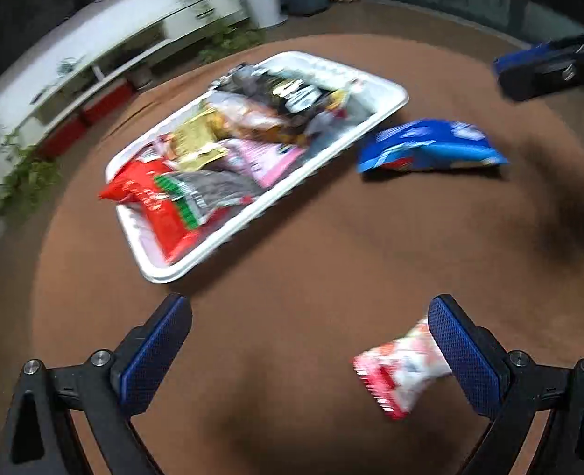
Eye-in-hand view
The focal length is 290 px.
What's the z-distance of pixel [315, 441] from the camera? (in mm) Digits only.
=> 152
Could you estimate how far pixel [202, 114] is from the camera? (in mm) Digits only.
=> 277
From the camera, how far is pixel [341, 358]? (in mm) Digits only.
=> 178
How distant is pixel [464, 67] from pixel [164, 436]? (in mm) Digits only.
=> 558
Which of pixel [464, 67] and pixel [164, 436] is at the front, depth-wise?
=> pixel [164, 436]
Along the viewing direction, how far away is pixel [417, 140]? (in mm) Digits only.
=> 212
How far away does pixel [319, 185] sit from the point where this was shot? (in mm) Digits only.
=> 258
